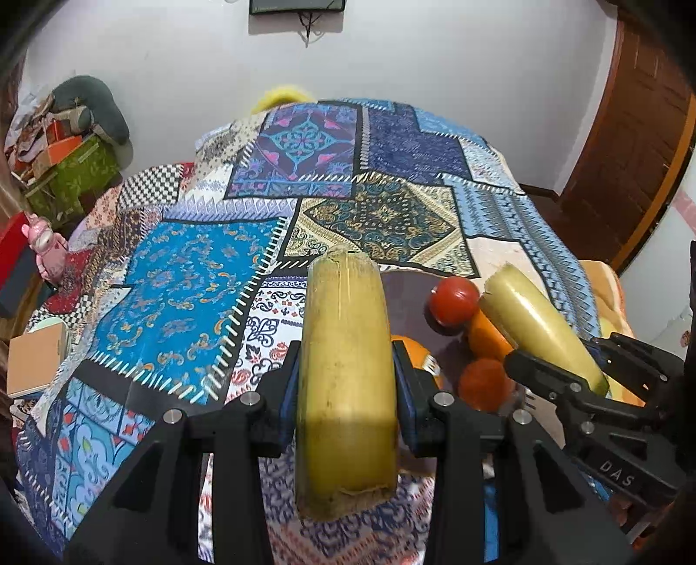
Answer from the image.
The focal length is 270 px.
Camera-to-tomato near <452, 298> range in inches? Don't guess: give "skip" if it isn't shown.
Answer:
8.7in.
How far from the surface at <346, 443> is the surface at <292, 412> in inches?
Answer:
0.8in.
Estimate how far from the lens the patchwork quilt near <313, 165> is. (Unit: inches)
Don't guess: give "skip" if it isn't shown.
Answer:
15.7in.
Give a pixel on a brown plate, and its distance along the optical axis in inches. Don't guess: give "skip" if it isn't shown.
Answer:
<406, 299>, 9.9in
